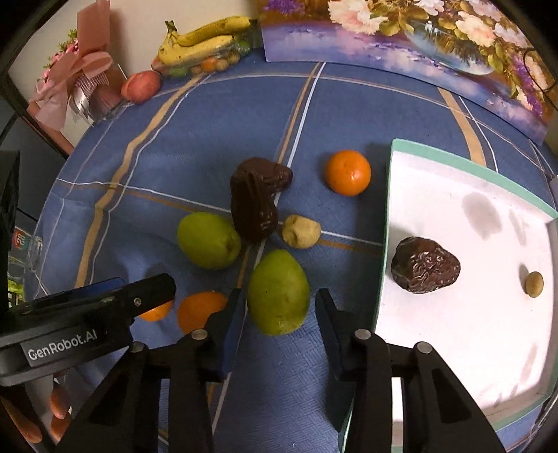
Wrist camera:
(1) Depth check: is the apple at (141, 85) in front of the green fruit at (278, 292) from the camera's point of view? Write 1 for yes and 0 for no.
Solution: 0
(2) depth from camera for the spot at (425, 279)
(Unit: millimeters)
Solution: 104 millimeters
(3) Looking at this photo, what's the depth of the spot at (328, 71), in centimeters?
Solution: 23.5 centimeters
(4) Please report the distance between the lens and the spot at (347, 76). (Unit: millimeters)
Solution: 224 millimeters
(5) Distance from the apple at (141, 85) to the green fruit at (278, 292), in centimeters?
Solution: 46.1 centimeters
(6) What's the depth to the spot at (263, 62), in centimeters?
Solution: 27.5 centimeters
